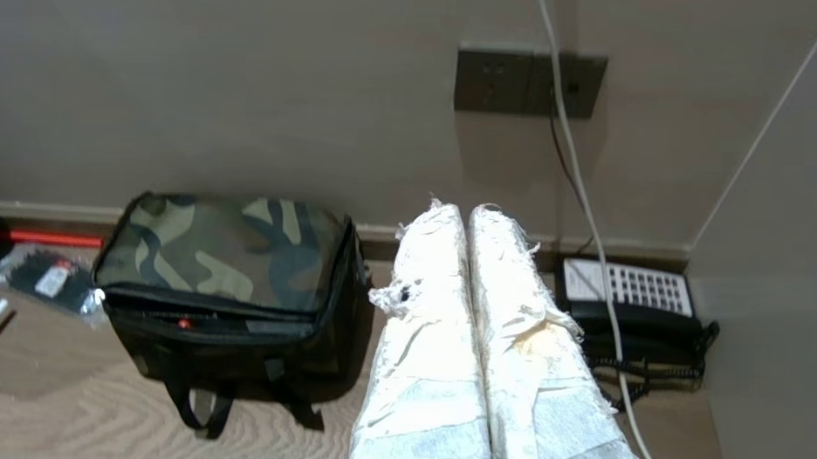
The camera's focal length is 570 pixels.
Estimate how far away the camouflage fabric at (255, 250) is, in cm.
78.9
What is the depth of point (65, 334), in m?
0.88
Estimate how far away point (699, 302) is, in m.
0.88
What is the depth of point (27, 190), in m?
0.93
